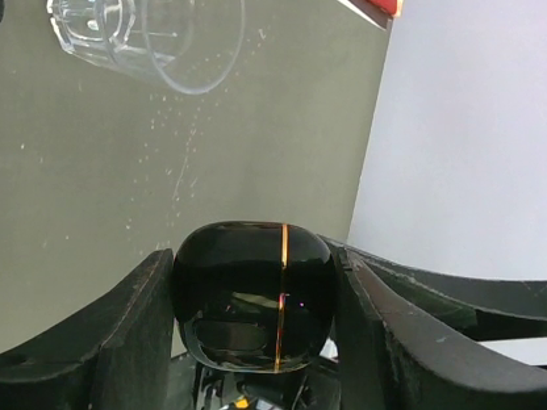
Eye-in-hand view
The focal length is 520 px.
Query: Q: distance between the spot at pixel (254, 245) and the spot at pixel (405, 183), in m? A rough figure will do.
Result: ~0.69 metres
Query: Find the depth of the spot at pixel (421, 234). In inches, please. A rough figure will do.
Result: ~31 inches
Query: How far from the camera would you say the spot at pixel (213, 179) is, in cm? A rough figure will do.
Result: ~47 centimetres
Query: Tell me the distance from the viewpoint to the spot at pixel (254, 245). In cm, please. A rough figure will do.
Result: ~14 centimetres
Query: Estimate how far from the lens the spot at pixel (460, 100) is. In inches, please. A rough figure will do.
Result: ~30 inches
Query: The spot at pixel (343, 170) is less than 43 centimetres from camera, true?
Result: no
